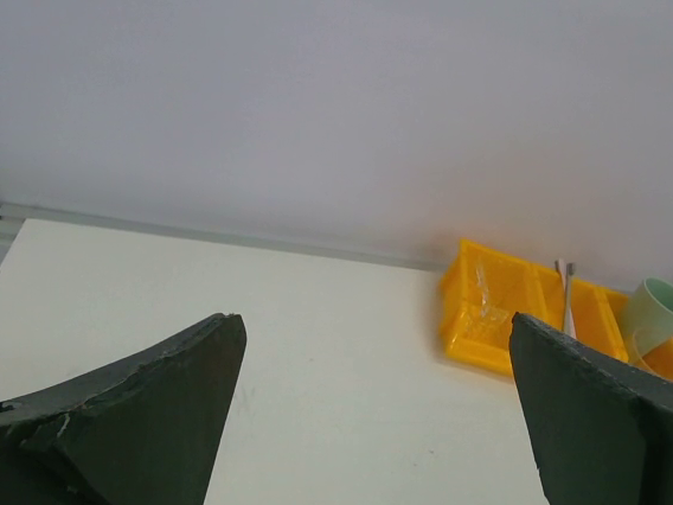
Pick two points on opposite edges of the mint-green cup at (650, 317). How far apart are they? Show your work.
Actual size ≈ 7.9 cm
Opposite edges: (633, 294), (667, 340)
Apparent size = √((667 − 633)² + (340 − 294)²) = 57 px
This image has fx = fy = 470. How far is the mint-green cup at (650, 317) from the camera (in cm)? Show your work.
Distance = focal length × actual size ÷ apparent size = 470 × 7.9 ÷ 57 = 65.1 cm
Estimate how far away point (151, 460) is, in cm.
9.2
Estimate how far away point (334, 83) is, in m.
0.529
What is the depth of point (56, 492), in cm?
6.6
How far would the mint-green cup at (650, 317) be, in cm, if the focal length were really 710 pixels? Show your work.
Distance = focal length × actual size ÷ apparent size = 710 × 7.9 ÷ 57 = 98.4 cm
